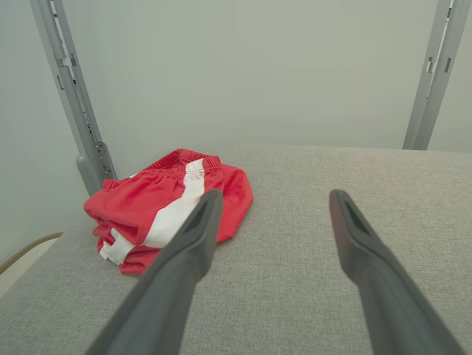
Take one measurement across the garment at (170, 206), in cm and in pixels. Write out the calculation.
True size: about 18.8 cm
Edge pixels: (96, 235), (246, 177)
Apparent size = sqrt((246 - 96)^2 + (235 - 177)^2) = 161 px
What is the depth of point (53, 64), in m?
0.648
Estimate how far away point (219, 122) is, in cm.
81.2
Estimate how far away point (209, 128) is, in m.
0.825
